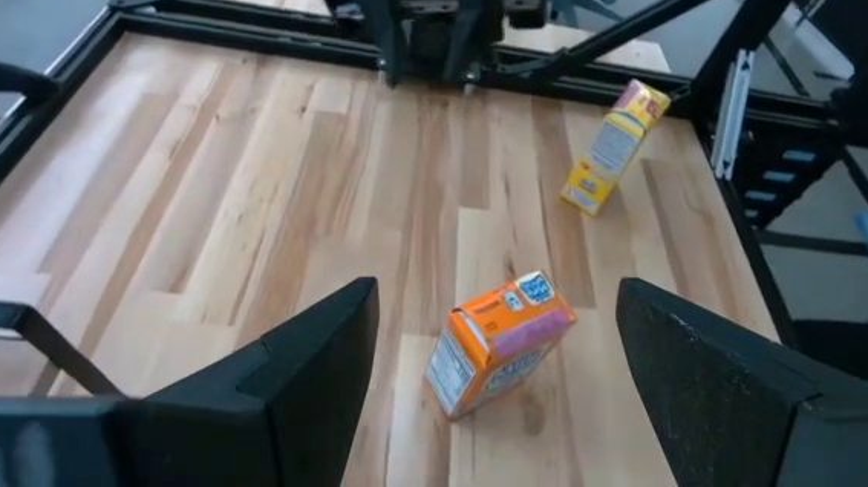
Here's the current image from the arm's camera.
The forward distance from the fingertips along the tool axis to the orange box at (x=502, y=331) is 15.3 cm.
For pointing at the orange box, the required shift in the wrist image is down.
